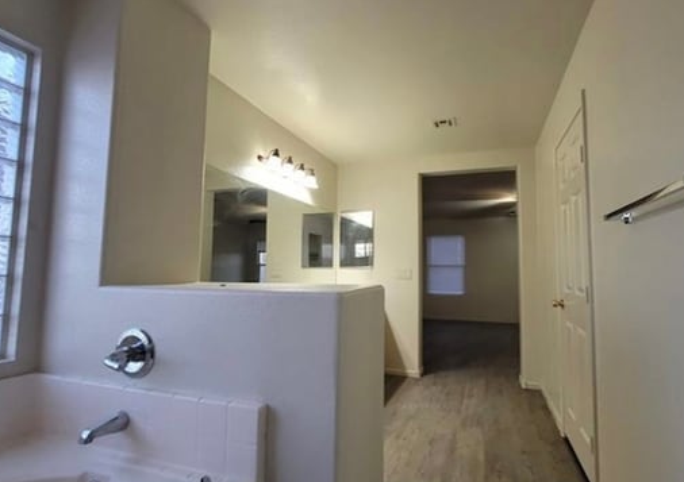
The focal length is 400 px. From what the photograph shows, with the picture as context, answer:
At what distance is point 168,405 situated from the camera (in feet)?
4.21

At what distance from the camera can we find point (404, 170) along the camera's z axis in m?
4.31

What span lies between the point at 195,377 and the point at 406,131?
279 centimetres

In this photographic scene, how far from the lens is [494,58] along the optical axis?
2206 millimetres

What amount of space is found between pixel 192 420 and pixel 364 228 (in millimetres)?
3362

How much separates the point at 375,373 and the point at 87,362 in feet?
3.40

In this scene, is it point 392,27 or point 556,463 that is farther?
point 556,463

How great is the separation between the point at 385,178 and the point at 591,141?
261cm

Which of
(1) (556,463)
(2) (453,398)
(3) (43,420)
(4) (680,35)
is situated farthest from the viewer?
(2) (453,398)

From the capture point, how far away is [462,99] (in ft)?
9.05

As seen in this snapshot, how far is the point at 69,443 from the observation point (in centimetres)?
141

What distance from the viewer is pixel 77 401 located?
146 cm

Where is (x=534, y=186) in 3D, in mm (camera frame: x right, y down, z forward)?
(1908, -540, 3809)

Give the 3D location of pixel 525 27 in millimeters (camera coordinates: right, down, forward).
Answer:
(931, -1084, 1905)

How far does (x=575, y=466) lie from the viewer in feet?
7.70

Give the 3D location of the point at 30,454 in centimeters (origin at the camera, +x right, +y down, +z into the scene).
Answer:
(-99, 68, 136)

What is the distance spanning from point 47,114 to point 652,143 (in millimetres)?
2198

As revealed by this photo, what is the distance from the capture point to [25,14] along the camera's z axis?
1505 mm

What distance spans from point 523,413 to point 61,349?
3.13 meters

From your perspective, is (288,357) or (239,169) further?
(239,169)

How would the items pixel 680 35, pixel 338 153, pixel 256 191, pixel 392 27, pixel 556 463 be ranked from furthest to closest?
pixel 338 153
pixel 256 191
pixel 556 463
pixel 392 27
pixel 680 35

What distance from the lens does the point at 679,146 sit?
104 cm

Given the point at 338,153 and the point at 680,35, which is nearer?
the point at 680,35
